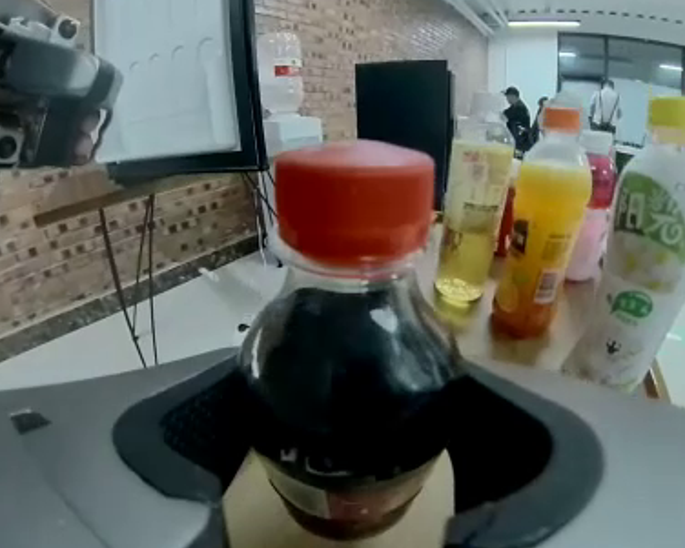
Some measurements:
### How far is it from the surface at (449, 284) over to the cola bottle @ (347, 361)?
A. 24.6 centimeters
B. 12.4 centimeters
A. 24.6 centimeters

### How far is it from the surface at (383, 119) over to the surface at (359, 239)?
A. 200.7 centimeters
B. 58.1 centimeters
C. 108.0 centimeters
C. 108.0 centimeters

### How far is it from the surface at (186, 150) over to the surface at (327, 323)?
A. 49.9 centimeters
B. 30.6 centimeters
A. 49.9 centimeters

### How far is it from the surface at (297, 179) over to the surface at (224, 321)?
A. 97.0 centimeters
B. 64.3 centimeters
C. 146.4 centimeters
C. 146.4 centimeters

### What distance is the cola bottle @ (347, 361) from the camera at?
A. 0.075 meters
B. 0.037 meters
A. 0.075 meters

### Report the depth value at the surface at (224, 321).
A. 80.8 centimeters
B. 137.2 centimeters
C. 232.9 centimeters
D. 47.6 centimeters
B. 137.2 centimeters

